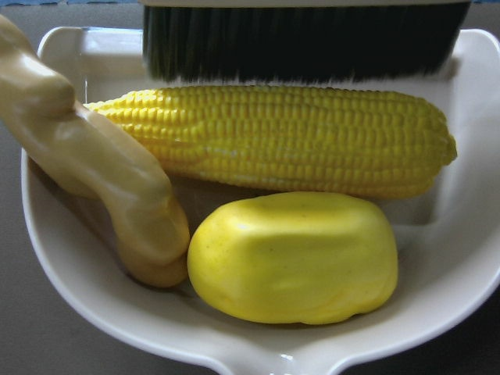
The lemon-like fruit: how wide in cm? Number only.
5.3

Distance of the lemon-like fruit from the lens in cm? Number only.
14.0

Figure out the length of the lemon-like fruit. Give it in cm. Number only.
8.7

